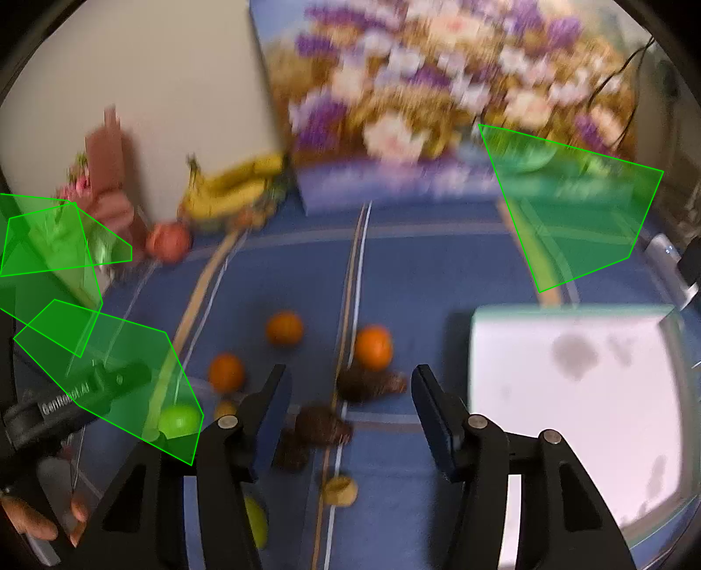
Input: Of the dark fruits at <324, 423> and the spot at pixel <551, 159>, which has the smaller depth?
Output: the dark fruits at <324, 423>
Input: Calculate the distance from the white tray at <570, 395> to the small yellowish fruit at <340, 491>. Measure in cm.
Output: 20.3 centimetres
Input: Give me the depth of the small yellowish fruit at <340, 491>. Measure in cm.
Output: 15.6 centimetres
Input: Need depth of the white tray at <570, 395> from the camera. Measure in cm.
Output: 16.1 centimetres
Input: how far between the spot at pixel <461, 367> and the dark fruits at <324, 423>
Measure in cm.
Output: 12.0 centimetres
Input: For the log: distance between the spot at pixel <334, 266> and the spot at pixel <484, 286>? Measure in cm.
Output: 16.7 centimetres
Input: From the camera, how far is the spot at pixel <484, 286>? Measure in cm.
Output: 24.7 centimetres
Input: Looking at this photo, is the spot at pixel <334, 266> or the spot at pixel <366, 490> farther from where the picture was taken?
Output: the spot at pixel <334, 266>
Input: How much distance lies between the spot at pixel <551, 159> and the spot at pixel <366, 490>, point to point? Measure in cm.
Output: 45.6 centimetres
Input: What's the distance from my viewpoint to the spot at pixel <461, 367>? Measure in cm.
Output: 20.8 centimetres
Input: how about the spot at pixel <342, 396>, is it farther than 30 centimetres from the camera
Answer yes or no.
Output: no
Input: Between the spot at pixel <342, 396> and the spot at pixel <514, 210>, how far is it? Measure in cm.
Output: 32.8 centimetres
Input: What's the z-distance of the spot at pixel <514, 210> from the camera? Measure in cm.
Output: 30.8 centimetres
